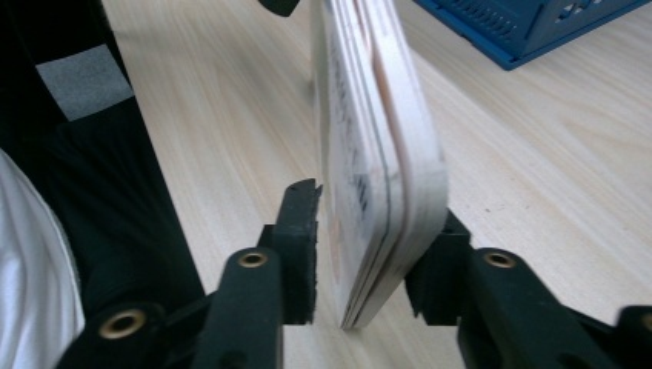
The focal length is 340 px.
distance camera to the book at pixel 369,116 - 5.8 cm.
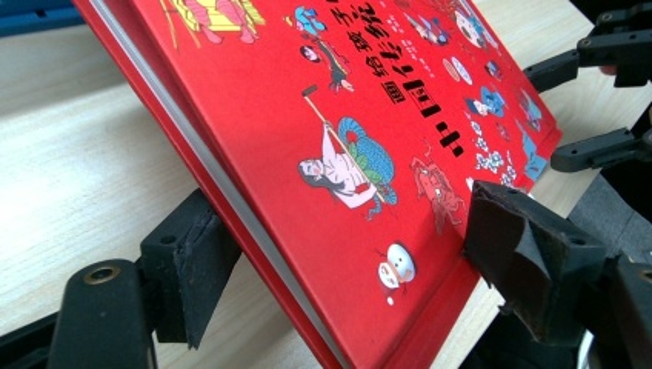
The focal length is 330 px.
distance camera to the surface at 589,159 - 20.4 cm.
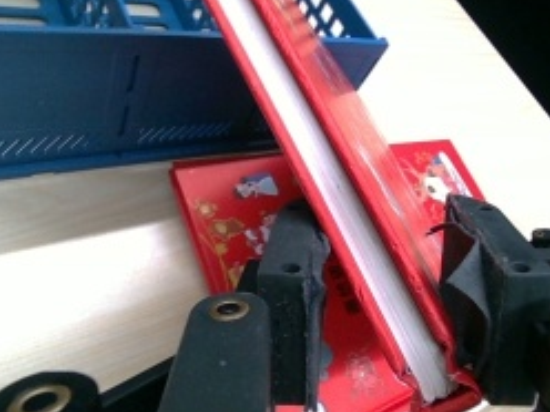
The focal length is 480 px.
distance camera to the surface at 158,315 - 26.3 cm.
